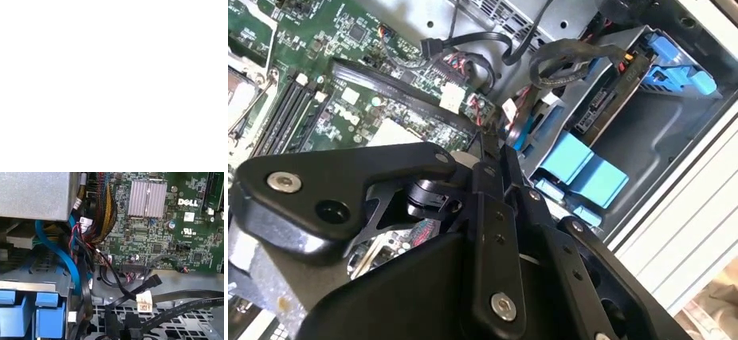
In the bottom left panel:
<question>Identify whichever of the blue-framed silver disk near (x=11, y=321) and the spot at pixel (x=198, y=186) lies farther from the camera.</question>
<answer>The spot at pixel (x=198, y=186).</answer>
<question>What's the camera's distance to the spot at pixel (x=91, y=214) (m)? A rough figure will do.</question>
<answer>0.28 m.</answer>
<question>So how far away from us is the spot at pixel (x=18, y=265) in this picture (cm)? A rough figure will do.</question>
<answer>21 cm.</answer>
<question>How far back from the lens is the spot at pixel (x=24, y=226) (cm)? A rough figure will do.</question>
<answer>24 cm.</answer>
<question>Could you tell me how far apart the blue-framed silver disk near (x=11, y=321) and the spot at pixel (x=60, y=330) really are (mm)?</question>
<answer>38 mm.</answer>
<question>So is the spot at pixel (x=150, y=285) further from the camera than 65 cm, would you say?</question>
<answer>No.</answer>
